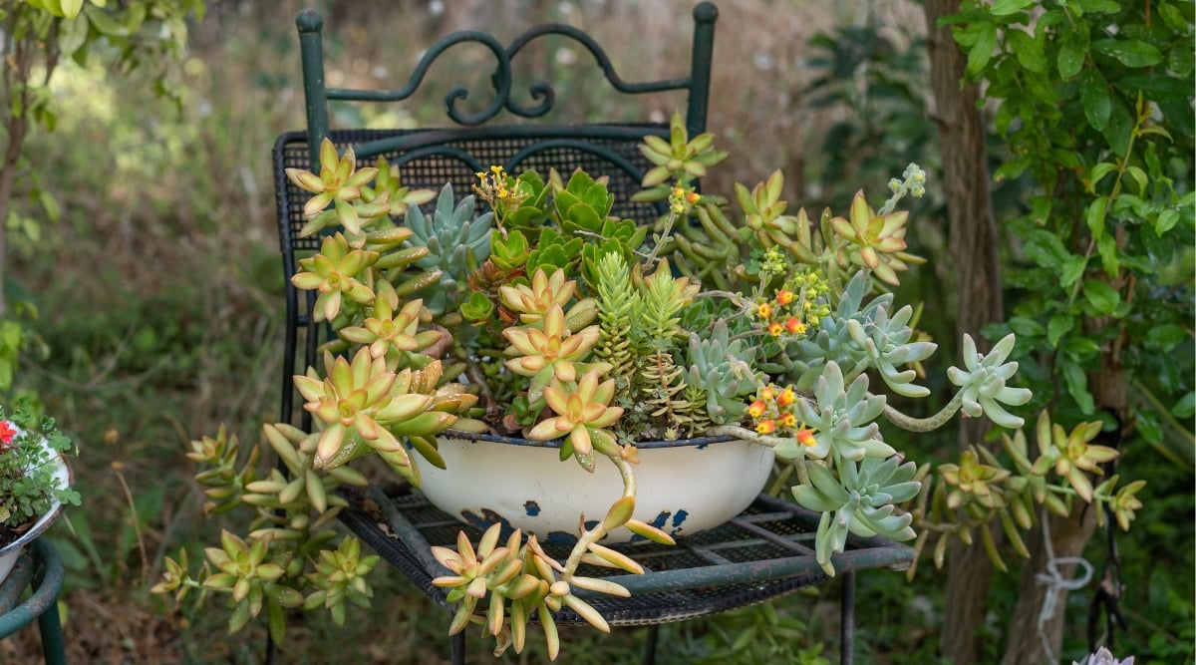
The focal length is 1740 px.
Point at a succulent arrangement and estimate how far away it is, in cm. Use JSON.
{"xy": [600, 376], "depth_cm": 154.5}
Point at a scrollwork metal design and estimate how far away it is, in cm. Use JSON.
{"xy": [504, 78], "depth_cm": 206.8}
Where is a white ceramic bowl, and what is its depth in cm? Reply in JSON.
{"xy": [575, 492], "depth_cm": 157.6}
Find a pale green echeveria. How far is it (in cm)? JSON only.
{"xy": [449, 246], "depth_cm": 167.1}
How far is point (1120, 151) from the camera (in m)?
1.82
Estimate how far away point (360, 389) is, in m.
1.43
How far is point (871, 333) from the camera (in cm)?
156.9
